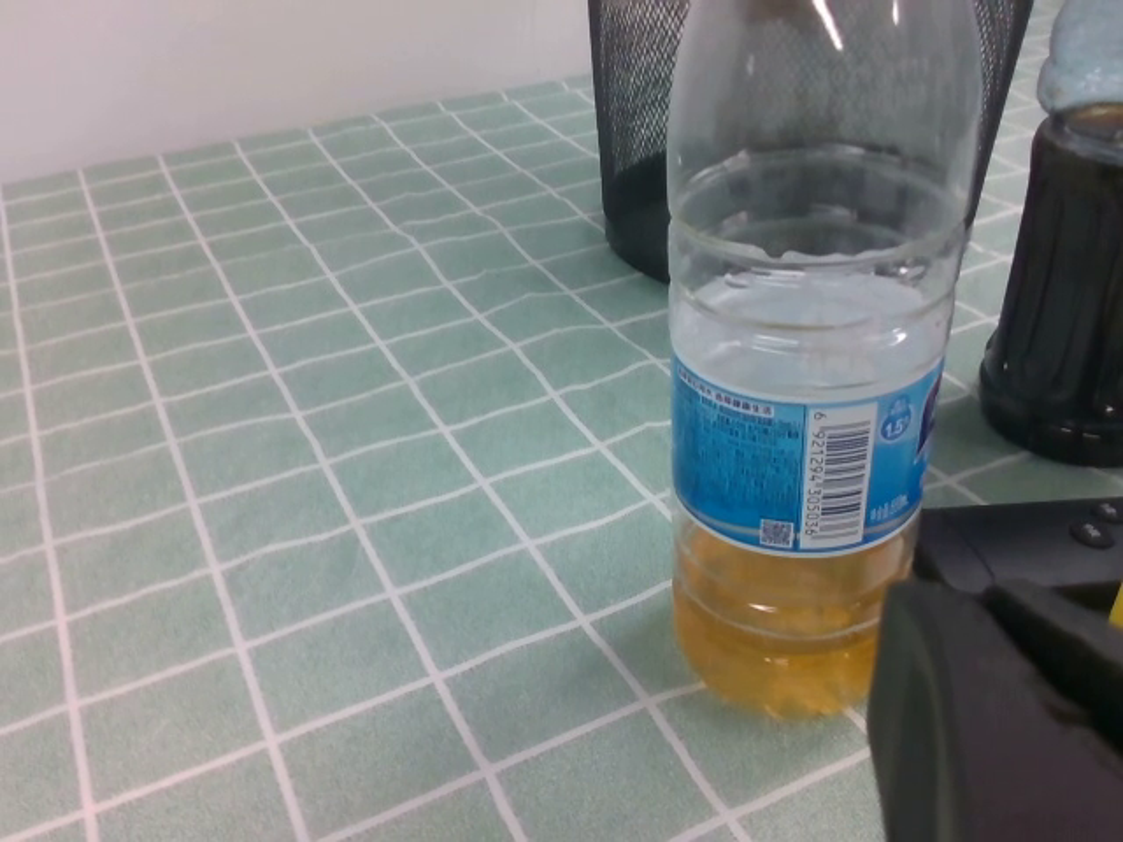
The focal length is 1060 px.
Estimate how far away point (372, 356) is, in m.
0.466
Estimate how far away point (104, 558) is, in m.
0.362
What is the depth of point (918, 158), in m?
0.211
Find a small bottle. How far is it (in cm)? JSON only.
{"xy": [825, 135], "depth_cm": 21.1}
